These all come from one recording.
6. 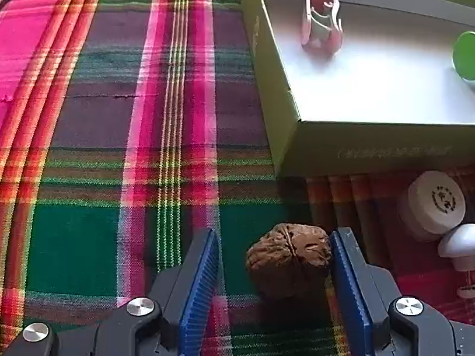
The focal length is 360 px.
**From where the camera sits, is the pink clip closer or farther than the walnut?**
farther

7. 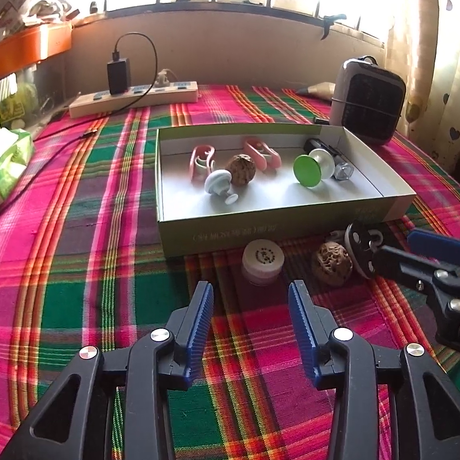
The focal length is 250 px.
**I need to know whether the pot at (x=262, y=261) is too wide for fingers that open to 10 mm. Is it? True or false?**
true

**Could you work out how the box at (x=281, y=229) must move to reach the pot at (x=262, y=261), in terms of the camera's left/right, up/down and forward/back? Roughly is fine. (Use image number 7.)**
left 15 mm / down 20 mm / back 24 mm

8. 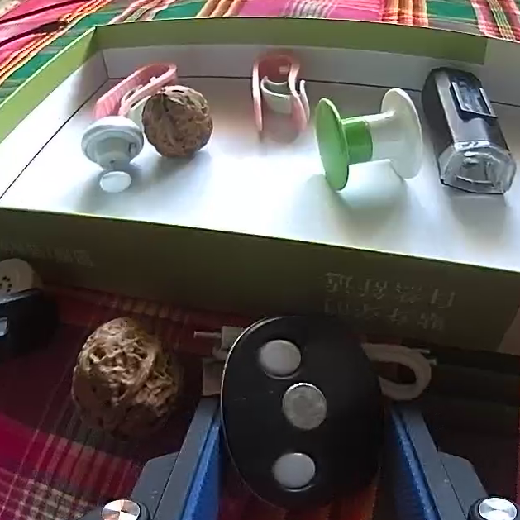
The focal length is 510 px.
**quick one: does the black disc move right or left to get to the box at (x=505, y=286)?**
right

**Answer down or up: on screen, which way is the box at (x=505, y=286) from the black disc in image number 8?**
up

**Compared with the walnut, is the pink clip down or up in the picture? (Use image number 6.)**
up

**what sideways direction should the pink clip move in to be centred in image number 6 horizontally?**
left

